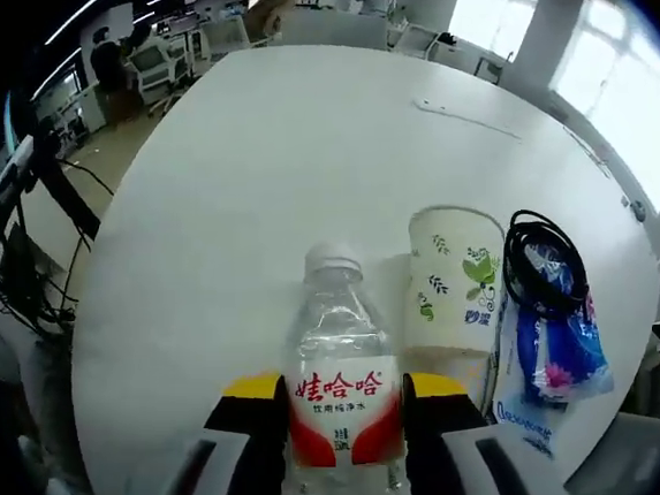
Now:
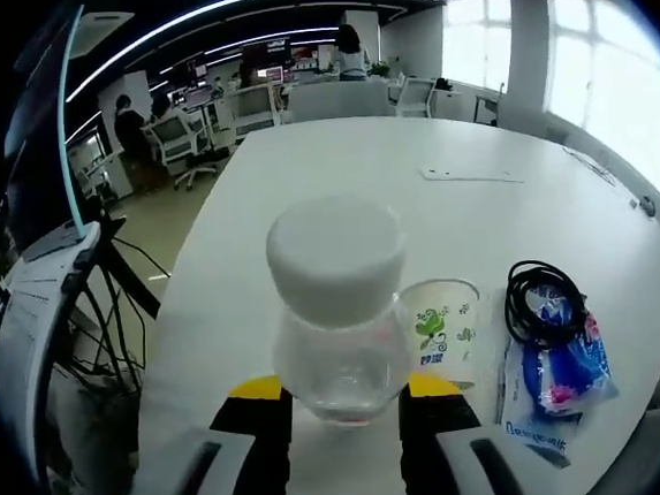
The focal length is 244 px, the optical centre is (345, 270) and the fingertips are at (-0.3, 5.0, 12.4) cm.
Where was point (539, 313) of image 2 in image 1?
[539, 273]
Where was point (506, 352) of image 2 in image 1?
[501, 313]
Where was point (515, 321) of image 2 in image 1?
[513, 276]
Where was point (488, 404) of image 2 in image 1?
[480, 376]
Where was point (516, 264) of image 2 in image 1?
[518, 211]
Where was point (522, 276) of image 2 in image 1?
[523, 227]
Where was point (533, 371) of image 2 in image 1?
[529, 341]
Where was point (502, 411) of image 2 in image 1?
[495, 387]
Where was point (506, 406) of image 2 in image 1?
[498, 382]
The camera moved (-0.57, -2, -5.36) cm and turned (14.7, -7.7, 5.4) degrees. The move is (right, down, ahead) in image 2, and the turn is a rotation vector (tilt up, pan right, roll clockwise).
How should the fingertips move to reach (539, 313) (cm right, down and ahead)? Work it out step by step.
Match in image 1: (539, 273)
Lens distortion: too large to triangulate
Depth ≈ 20.6 cm
Right of the camera ≈ 21.7 cm
Down from the camera ≈ 4.9 cm
From the fingertips = (right, down, depth) - fingertips = (21.7, 4.9, 20.6) - (-0.3, 5.0, 12.4) = (22.0, -0.1, 8.2) cm
Between the fingers? no
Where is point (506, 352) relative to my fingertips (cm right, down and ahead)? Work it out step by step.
Match in image 1: (501, 313)
Lens distortion: too large to triangulate
Depth ≈ 18.6 cm
Right of the camera ≈ 15.3 cm
Down from the camera ≈ 7.9 cm
From the fingertips = (right, down, depth) - fingertips = (15.3, 7.9, 18.6) - (-0.3, 5.0, 12.4) = (15.6, 2.9, 6.2) cm
Between the fingers? no
